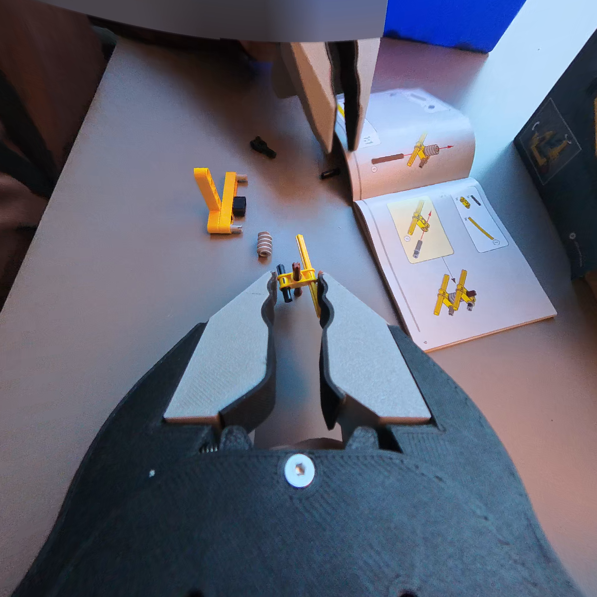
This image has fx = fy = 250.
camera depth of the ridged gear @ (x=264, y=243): 6.8 inches
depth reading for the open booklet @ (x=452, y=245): 7.2 inches
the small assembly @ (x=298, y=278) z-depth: 5.6 inches
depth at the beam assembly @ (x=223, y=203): 7.3 inches
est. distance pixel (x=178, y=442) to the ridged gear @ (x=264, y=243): 5.3 inches
